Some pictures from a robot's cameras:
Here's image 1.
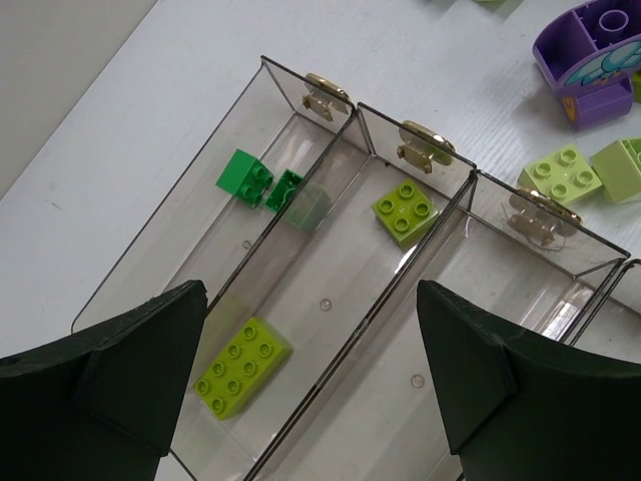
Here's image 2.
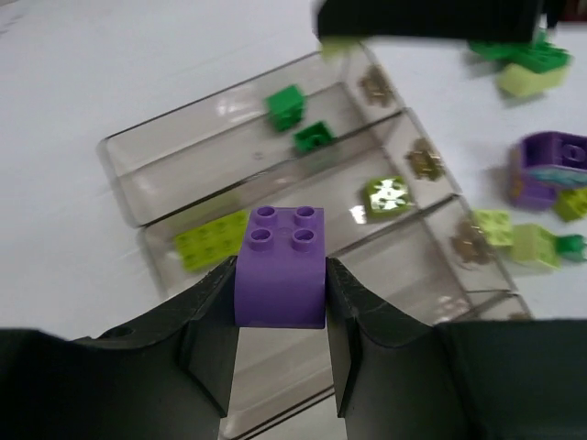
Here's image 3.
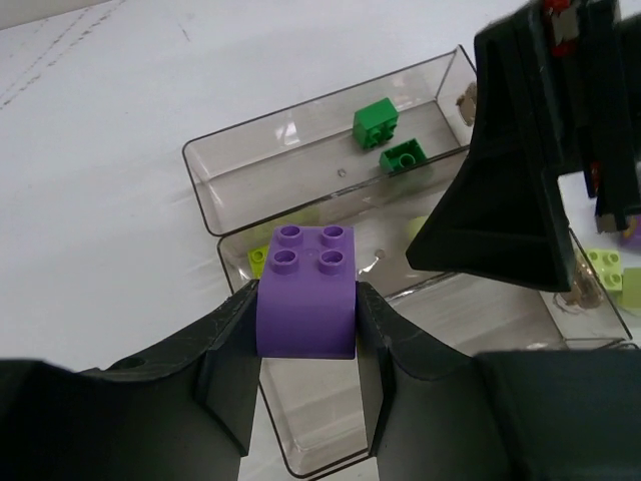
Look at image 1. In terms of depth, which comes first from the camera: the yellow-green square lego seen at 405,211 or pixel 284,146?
yellow-green square lego seen at 405,211
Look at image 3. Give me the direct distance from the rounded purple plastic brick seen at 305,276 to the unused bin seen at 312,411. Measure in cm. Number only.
19.3
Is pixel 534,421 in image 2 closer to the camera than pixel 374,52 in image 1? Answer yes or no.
Yes.
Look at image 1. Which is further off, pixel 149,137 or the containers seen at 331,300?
pixel 149,137
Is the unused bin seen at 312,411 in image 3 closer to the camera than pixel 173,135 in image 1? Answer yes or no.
Yes.
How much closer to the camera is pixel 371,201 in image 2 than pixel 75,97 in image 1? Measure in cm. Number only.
6.8
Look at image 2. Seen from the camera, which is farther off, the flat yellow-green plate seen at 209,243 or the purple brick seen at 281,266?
flat yellow-green plate
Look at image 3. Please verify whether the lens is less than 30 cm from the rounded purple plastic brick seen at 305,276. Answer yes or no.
Yes.
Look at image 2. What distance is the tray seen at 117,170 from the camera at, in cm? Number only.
30.1
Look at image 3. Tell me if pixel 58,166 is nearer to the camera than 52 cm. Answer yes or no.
Yes.
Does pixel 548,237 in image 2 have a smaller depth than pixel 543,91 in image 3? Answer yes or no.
No.
